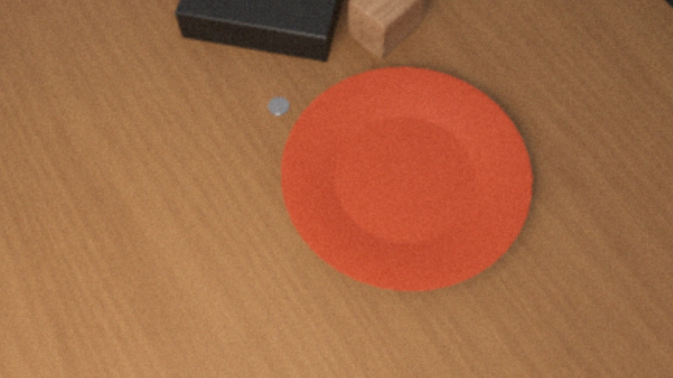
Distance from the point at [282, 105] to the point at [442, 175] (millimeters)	171 mm
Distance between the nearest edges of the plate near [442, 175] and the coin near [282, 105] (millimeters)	24 mm
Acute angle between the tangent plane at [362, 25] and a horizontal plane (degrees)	90°
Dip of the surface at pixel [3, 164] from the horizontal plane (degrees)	0°
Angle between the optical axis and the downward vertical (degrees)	26°
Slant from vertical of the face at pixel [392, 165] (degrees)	90°
